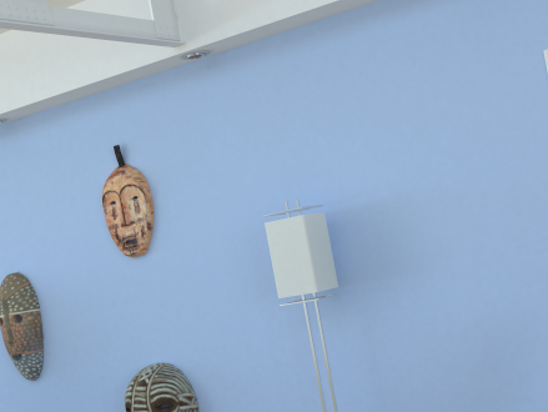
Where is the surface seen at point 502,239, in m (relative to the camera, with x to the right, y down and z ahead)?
(0.83, 0.12, 4.13)

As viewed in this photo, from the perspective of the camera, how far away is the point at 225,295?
15.6ft

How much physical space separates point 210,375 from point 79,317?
0.77 metres

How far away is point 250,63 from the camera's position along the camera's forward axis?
4630 millimetres

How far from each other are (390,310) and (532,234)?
2.08 ft

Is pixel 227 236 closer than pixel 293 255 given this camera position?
No

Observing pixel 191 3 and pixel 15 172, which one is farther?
pixel 15 172

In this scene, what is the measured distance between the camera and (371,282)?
4.40m

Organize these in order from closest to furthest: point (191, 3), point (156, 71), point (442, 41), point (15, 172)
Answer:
point (442, 41)
point (191, 3)
point (156, 71)
point (15, 172)

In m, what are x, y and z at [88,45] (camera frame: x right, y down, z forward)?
(-0.81, -0.69, 4.80)

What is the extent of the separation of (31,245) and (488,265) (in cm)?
227

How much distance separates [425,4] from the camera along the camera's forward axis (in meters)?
4.24

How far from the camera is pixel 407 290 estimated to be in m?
4.32

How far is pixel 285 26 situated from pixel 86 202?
1.31 meters

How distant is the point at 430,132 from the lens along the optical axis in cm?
425

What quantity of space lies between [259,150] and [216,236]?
1.39 feet

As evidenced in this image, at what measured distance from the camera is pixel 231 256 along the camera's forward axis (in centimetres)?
472

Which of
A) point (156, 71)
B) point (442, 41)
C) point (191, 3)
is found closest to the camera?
point (442, 41)

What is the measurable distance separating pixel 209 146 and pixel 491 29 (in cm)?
129

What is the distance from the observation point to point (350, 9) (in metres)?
4.39

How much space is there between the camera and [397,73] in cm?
430

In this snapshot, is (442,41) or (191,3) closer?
(442,41)

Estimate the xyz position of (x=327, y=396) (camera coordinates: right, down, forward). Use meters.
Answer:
(0.22, 0.78, 4.52)
